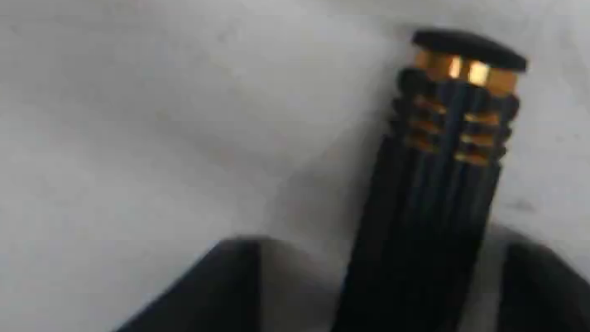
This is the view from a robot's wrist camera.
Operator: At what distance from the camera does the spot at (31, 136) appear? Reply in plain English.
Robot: Looking through the camera, the spot at (31, 136) is about 4.9 inches away.
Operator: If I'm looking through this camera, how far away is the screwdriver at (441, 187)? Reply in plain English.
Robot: From the look of it, the screwdriver at (441, 187) is 4.1 inches from the camera.
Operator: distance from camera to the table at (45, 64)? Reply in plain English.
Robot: The table at (45, 64) has a depth from the camera of 4.9 inches.
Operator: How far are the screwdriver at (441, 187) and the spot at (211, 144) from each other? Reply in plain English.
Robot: The estimated distance from the spot at (211, 144) to the screwdriver at (441, 187) is 1.5 inches.
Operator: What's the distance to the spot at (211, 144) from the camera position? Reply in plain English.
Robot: Looking through the camera, the spot at (211, 144) is about 4.8 inches away.
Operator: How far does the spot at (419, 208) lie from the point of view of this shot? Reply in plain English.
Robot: The depth at the spot at (419, 208) is 4.1 inches.
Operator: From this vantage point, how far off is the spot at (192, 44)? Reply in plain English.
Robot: Relative to the camera, the spot at (192, 44) sits at a depth of 4.7 inches.
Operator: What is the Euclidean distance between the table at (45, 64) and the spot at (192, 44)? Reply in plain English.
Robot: Between the table at (45, 64) and the spot at (192, 44), the distance is 0.9 inches.
